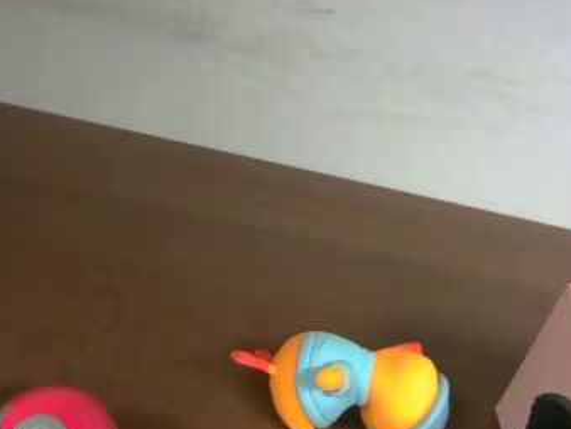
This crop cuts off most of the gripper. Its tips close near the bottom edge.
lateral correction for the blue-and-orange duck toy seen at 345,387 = right
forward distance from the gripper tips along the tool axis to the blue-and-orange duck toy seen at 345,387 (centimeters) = 14.8
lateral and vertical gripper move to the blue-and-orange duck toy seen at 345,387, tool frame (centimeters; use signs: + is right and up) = 3.9, -12.4
